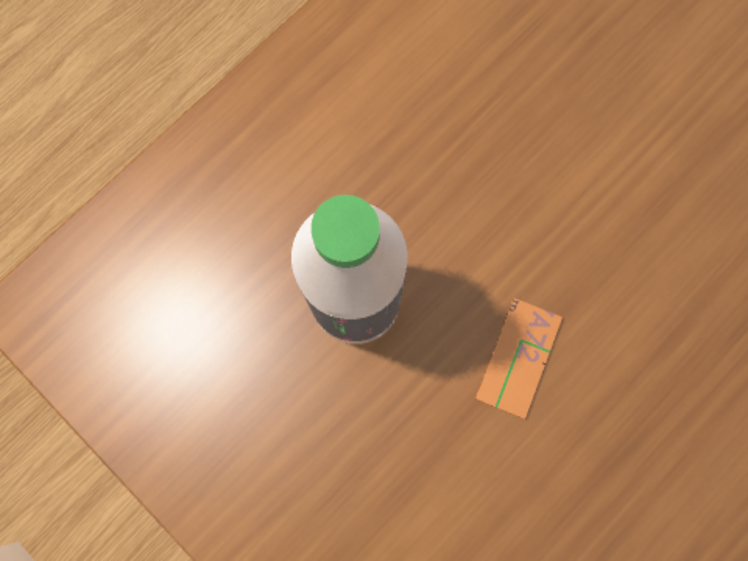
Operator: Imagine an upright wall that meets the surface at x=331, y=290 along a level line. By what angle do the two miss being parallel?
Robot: About 24°
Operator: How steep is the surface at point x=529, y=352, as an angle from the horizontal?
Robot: About 0°
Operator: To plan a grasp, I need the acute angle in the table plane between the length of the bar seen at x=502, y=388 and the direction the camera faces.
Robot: About 23°
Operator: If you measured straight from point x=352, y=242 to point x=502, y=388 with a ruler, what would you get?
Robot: About 20 centimeters
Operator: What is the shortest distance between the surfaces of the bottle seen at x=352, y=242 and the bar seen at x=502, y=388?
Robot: About 7 centimeters
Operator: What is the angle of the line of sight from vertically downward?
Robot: About 11°
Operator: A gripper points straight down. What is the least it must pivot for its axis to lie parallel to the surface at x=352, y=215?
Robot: About 90°
